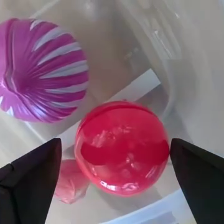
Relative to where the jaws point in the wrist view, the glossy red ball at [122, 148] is 0.5 cm up.
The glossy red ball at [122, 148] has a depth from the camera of 10.1 cm.
